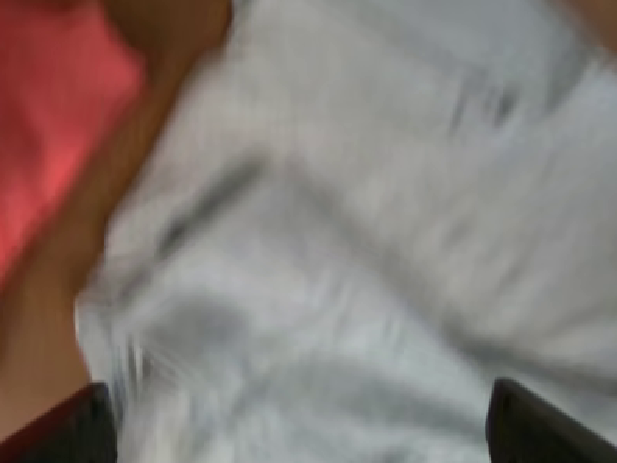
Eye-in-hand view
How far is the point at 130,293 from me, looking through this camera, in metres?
0.232 meters.
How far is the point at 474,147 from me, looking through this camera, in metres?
0.268 meters.
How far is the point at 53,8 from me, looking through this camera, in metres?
0.242 meters.
